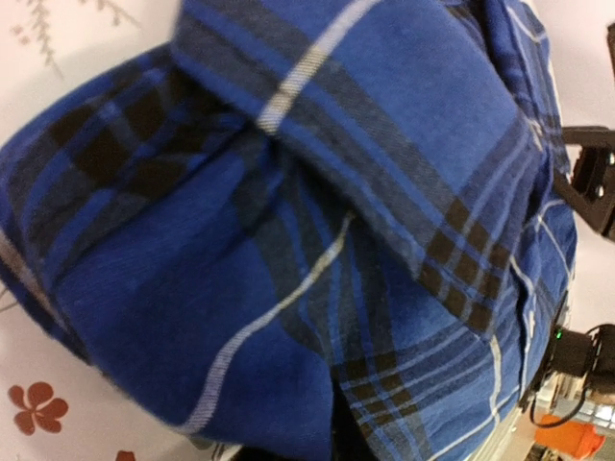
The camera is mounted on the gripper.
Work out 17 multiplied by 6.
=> It's 102.
Give the depth of the spot at [258, 165] relative to the camera. (Unit: mm) No need to be exact. Just the number.
=> 62
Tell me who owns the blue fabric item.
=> I can't tell from the photo who owns it.
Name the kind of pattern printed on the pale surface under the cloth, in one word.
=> Floral
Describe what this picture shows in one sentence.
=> A crumpled blue plaid cloth with dark and white stripes lies on a pale surface with a reddish flower print, with black gripper parts at the right edge.
Compute the depth of the plaid shirt seen at [317, 221] in camera coordinates. (Unit: mm) No need to be exact. Just the number.
=> 71
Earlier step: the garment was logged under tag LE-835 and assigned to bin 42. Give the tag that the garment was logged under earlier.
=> The garment was logged under tag LE-835.
